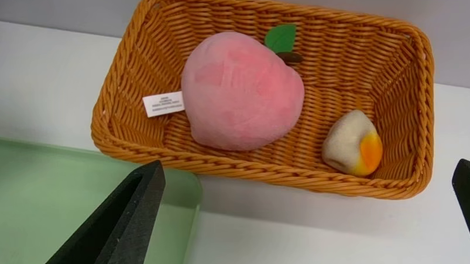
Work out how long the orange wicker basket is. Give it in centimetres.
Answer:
29.8 centimeters
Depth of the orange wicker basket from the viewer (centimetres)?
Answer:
41.8 centimeters
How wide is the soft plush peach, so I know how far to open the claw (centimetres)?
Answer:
11.6 centimeters
